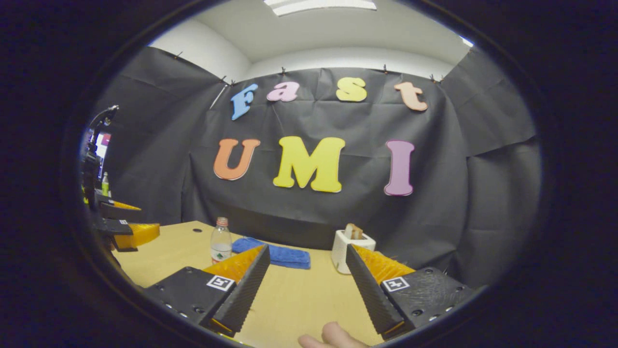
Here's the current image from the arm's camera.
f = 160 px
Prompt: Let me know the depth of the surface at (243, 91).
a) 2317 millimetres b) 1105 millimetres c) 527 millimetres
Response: b

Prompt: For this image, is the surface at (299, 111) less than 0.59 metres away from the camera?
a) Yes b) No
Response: b

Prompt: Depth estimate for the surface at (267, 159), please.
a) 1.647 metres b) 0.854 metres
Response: b

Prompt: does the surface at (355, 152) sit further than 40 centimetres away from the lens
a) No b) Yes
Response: b

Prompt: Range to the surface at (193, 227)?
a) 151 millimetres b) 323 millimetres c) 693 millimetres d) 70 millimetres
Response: c

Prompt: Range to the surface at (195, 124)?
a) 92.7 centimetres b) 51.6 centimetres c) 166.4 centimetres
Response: a

